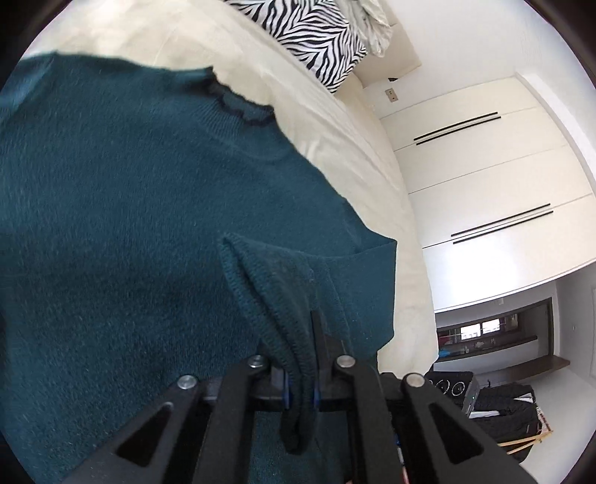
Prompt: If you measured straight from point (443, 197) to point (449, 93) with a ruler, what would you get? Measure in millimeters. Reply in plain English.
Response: ~1214mm

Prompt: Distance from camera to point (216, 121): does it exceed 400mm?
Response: Nope.

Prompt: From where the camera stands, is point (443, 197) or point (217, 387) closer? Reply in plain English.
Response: Point (217, 387) sits closer.

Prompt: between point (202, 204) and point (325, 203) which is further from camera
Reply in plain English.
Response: I think point (325, 203).

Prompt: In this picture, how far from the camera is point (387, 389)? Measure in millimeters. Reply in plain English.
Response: 68mm.

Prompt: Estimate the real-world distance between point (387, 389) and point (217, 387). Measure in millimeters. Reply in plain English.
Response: Around 61mm.

